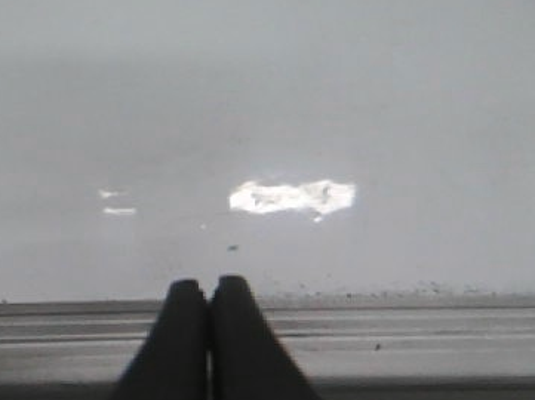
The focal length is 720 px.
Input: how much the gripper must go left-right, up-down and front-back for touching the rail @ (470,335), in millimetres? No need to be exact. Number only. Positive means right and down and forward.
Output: 60, 31, 41
